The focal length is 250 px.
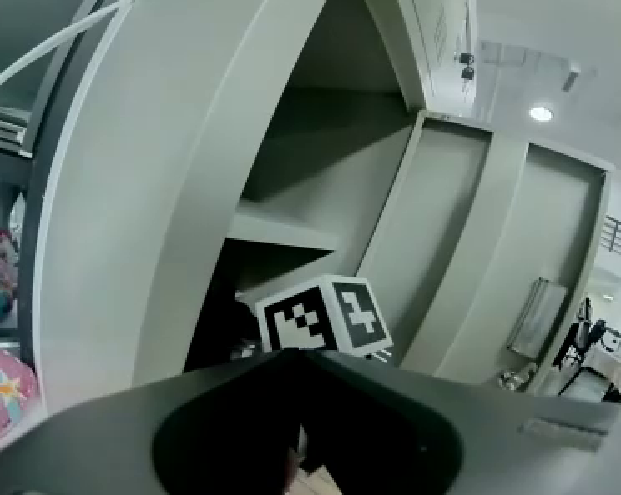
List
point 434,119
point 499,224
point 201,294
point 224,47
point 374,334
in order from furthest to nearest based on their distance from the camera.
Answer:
point 434,119 → point 499,224 → point 374,334 → point 201,294 → point 224,47

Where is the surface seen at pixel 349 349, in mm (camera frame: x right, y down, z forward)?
(28, 71, 170)

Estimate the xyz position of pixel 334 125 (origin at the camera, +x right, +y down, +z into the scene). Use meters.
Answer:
(0.040, -0.192, 0.371)

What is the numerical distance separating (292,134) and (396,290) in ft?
0.996

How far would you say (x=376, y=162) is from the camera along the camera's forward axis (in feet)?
1.097

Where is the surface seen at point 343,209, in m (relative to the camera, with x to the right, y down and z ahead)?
(0.047, -0.055, 0.355)

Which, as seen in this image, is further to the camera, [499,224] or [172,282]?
[499,224]

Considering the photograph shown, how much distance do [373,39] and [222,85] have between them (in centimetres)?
23.6

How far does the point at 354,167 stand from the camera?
0.351 m

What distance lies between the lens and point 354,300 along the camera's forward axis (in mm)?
206

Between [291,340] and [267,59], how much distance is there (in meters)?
0.181

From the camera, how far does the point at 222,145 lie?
0.087 m

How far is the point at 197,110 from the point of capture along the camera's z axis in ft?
0.257

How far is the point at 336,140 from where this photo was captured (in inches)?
14.49

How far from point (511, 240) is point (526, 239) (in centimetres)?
1.8

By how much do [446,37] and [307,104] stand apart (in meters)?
0.241

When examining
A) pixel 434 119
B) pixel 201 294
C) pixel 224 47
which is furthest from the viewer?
pixel 434 119

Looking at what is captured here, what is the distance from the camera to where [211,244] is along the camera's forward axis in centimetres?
10.2

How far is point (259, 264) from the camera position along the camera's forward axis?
0.419 m

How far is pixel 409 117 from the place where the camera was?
31.0cm

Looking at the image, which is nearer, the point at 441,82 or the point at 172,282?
the point at 172,282

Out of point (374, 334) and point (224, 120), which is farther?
point (374, 334)
